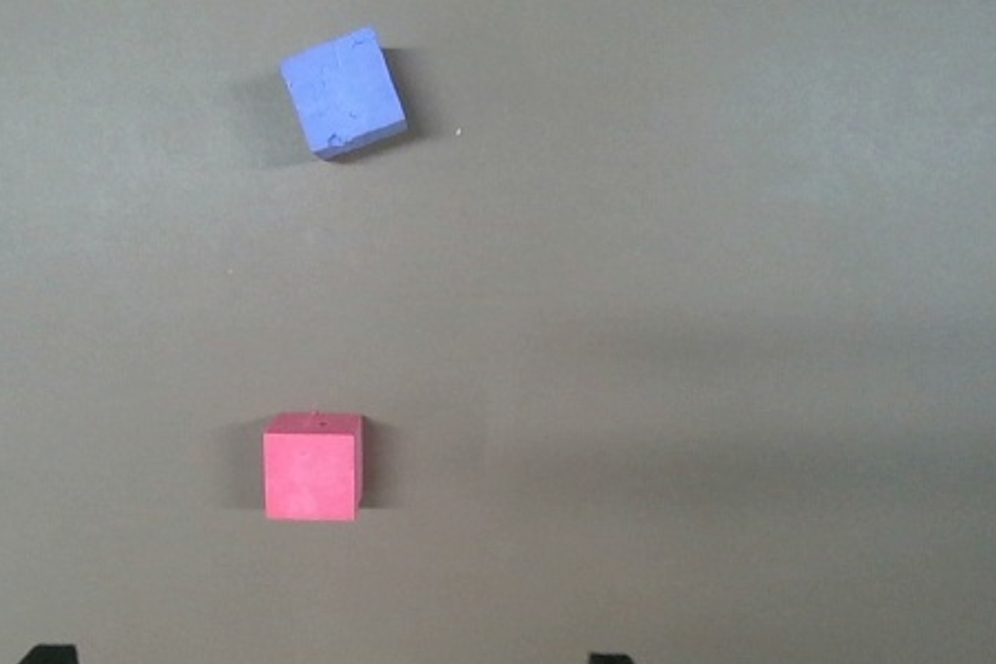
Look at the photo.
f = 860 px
Is the pinkish-red cube at pixel 310,465 narrow enough for a parallel gripper with a 1 inch stroke? Answer yes or no.
Answer:
no
When the pinkish-red cube at pixel 310,465 is moved to the purple-blue cube at pixel 344,91, is the motion up or down in the image?
Answer:
up
Would moving the purple-blue cube at pixel 344,91 left or right bring it to the horizontal centre of the image?
Answer:
right
